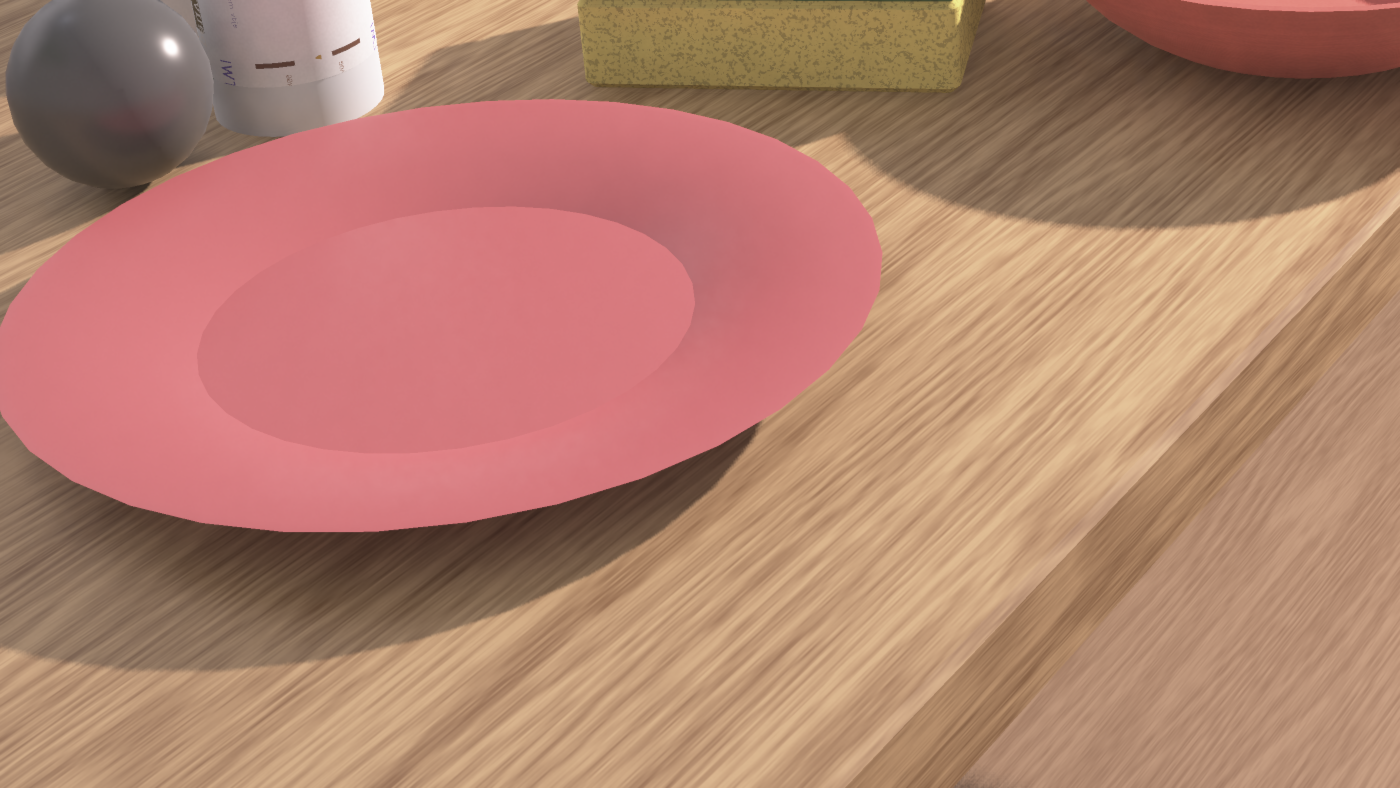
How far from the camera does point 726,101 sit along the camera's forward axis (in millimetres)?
608

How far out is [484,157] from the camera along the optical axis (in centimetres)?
56.4

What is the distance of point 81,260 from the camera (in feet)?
1.718

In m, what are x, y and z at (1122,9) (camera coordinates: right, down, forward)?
(0.112, -0.102, 0.574)

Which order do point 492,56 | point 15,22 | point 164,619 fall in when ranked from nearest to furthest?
1. point 164,619
2. point 492,56
3. point 15,22

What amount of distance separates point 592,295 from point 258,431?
8.7cm

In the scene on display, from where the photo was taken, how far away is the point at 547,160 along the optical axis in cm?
56.0

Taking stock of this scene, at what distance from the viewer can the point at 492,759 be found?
0.375 meters

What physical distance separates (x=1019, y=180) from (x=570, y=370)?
5.52 inches

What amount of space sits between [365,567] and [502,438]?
46mm

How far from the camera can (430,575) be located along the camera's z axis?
1.389 feet

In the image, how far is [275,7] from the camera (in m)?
0.592

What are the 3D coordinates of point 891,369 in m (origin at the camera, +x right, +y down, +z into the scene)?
(0.042, -0.005, 0.476)

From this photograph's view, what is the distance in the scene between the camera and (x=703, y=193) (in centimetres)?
53.6

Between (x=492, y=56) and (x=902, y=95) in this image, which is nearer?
(x=902, y=95)

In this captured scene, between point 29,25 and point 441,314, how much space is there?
0.151m

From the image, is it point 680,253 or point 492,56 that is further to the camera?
point 492,56
